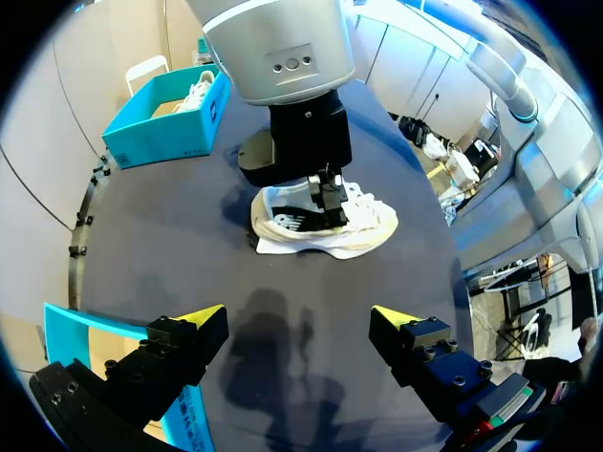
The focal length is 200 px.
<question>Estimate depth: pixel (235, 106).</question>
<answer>It's 22.4 inches away.</answer>
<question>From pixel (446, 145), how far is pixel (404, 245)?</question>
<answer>They're about 106.5 inches apart.</answer>
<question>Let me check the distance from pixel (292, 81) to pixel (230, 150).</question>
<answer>~16.5 inches</answer>
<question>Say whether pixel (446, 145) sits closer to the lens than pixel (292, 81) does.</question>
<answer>No.</answer>
